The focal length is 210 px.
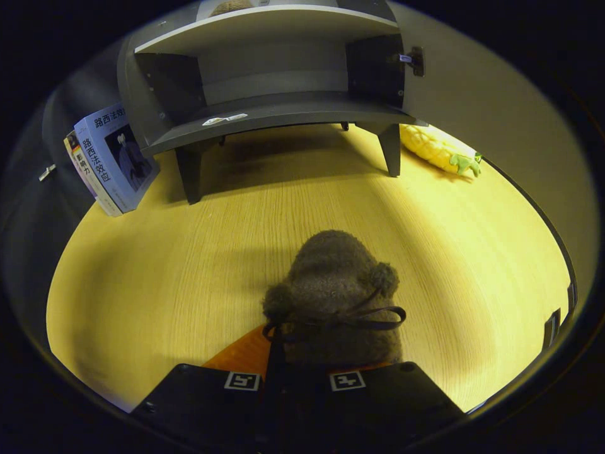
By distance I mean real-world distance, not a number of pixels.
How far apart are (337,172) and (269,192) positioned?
11.3 cm

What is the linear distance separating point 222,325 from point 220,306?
21mm

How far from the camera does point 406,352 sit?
0.433ft

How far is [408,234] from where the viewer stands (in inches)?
8.77

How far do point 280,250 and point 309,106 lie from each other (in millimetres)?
203

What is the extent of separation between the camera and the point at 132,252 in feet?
0.70

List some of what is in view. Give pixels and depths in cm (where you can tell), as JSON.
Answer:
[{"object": "fuzzy brown shoe", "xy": [333, 296]}, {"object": "yellow wooden desk", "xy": [156, 277], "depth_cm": 18.8}, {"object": "corn toy", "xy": [437, 148], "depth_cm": 29.7}, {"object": "shoe cabinet", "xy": [270, 82], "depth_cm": 36.3}]

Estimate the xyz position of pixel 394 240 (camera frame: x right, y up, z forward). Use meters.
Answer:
(0.104, -0.017, 0.218)

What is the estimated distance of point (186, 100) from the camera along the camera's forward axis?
0.861ft

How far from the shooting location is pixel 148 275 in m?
0.19

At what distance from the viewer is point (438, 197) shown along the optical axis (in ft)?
0.90

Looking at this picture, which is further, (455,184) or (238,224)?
(455,184)

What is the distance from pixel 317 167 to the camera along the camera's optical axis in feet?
1.06

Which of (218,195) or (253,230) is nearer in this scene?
(253,230)

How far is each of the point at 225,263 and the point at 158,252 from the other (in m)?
0.10

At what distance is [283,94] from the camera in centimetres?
35.4

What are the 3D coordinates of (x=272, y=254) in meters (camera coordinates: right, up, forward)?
(-0.031, -0.032, 0.209)
